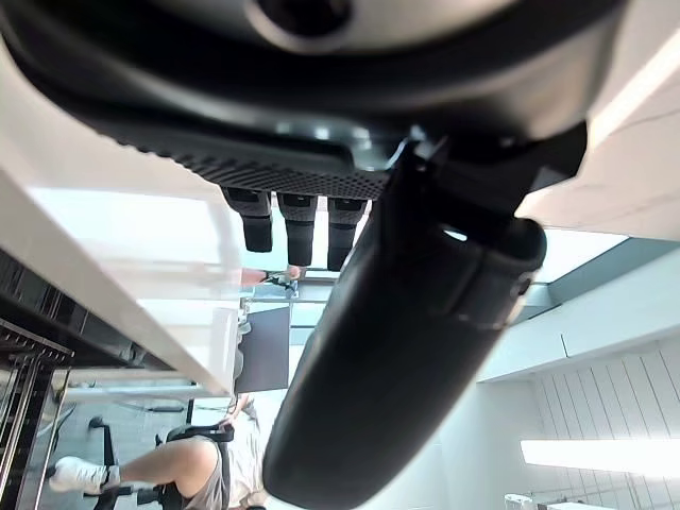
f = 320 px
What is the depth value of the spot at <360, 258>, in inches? Maybe 2.4in.
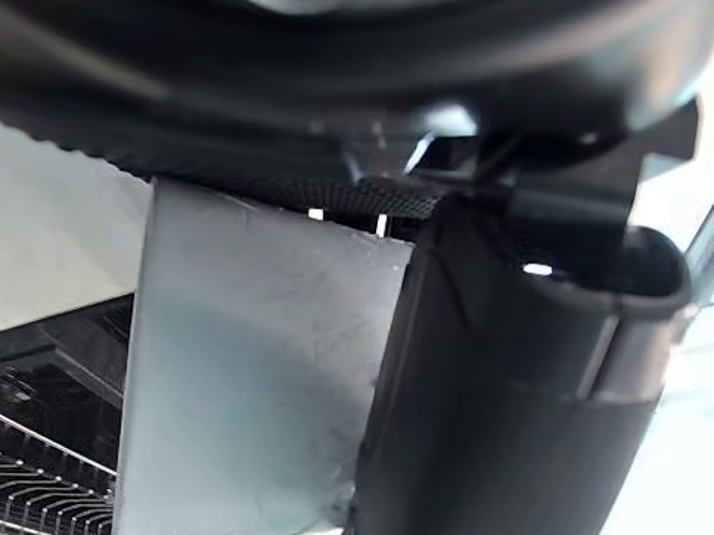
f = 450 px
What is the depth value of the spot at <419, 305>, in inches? Maybe 2.6in.
